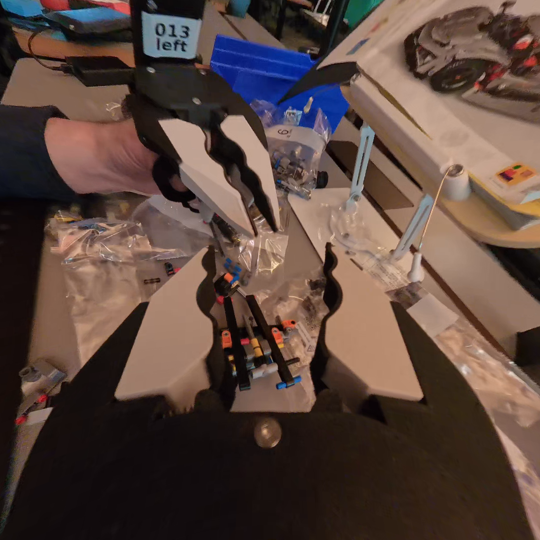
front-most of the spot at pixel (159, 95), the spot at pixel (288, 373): The spot at pixel (159, 95).
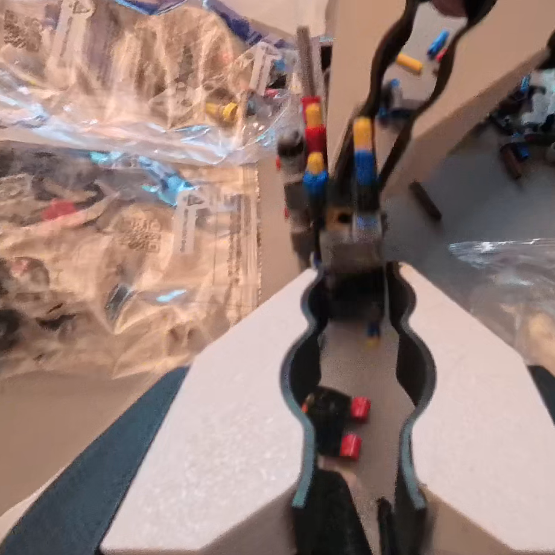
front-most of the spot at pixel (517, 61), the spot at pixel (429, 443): The spot at pixel (429, 443).
